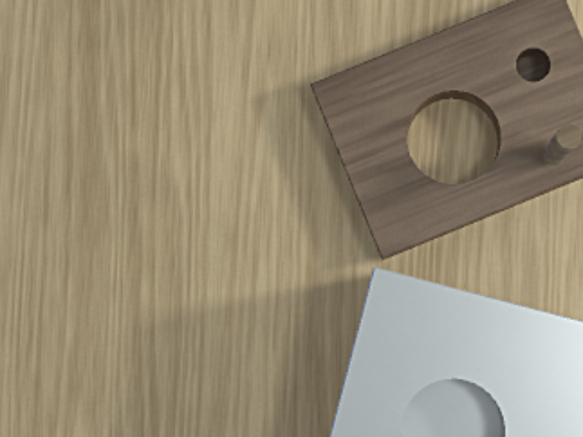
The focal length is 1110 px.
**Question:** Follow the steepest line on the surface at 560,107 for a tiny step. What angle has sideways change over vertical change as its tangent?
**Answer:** ~90 deg

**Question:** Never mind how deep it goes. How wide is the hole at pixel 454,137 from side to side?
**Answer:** ~0.030 meters

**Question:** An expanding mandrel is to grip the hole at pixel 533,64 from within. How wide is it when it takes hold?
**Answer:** ~0.011 meters

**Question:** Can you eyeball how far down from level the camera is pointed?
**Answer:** ~82 deg

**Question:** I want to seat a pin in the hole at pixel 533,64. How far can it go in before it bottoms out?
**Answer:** ~0.012 meters

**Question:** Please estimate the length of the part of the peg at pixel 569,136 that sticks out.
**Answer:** ~0.033 meters

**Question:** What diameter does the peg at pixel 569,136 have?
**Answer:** ~0.007 meters

